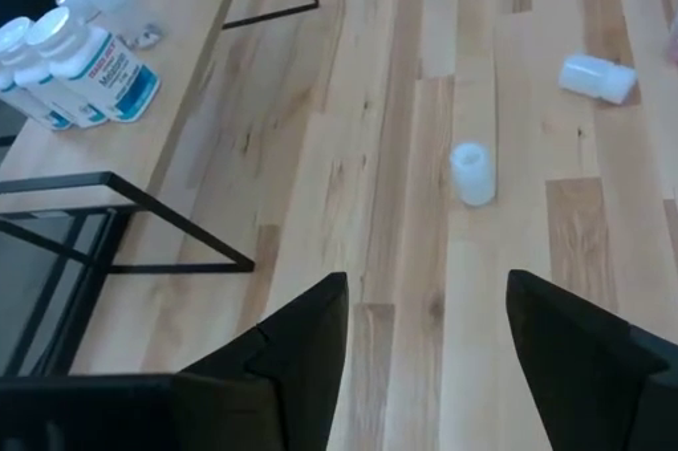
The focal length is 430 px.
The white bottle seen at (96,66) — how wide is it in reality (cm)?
The white bottle seen at (96,66): about 5.4 cm.
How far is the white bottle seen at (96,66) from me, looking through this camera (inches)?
12.9 in.
